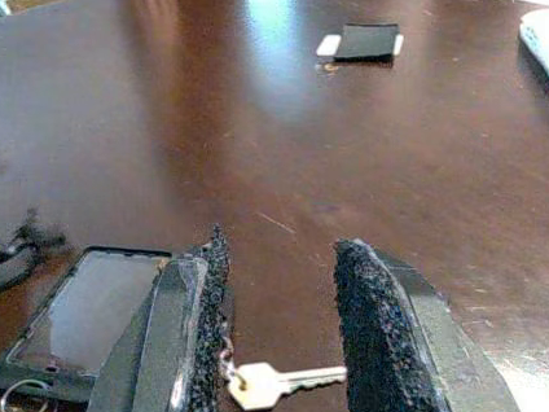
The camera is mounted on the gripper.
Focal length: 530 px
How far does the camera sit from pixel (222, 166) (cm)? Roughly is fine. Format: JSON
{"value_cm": 36}
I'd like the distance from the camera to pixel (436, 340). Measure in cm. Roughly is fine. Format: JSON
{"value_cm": 8}
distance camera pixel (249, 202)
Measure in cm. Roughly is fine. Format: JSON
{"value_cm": 32}
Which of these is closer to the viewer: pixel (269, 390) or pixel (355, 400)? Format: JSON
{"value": "pixel (355, 400)"}
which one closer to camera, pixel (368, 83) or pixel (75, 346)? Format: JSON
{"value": "pixel (75, 346)"}
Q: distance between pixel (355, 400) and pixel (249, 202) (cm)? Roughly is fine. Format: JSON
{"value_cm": 23}
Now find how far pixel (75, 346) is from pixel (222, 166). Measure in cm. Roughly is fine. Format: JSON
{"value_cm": 16}
